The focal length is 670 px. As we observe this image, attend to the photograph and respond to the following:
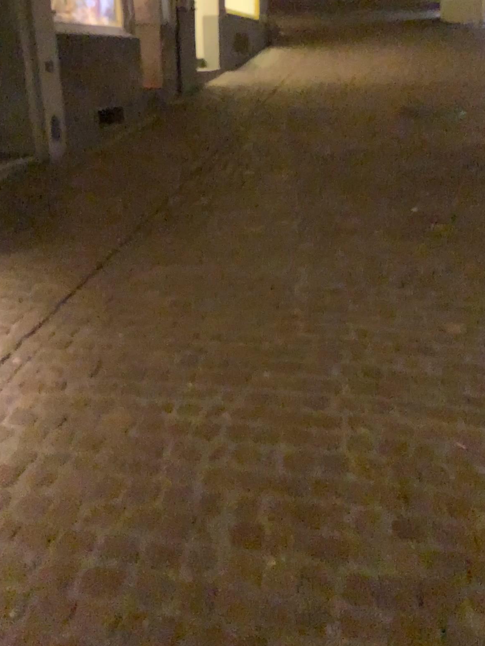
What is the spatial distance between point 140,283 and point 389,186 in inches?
82.0

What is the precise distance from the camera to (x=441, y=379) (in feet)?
8.01

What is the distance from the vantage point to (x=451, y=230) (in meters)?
3.82

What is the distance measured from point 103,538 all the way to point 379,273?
1997mm

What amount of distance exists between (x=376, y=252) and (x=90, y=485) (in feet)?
6.95

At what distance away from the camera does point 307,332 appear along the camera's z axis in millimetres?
2764

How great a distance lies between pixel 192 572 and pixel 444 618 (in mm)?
608

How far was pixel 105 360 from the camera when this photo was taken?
8.67 ft

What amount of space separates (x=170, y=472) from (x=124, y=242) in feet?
6.75

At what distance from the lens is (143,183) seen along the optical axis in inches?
191

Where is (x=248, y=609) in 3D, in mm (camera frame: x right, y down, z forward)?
(15, 669, 1578)

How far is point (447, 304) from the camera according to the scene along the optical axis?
9.77ft

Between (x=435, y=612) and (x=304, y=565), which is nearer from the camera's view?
(x=435, y=612)

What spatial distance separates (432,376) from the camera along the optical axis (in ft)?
8.07

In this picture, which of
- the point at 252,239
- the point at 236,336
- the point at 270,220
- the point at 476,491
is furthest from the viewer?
the point at 270,220

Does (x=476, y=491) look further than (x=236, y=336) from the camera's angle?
No

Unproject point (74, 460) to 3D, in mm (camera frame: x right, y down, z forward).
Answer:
(-518, 425, 2091)

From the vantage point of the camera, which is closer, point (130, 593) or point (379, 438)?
point (130, 593)

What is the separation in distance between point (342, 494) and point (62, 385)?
114cm

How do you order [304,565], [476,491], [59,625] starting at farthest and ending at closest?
[476,491], [304,565], [59,625]

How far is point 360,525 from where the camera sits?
1806mm

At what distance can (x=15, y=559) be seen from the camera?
175 centimetres

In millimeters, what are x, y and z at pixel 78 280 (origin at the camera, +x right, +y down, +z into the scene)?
(-828, -217, 3373)
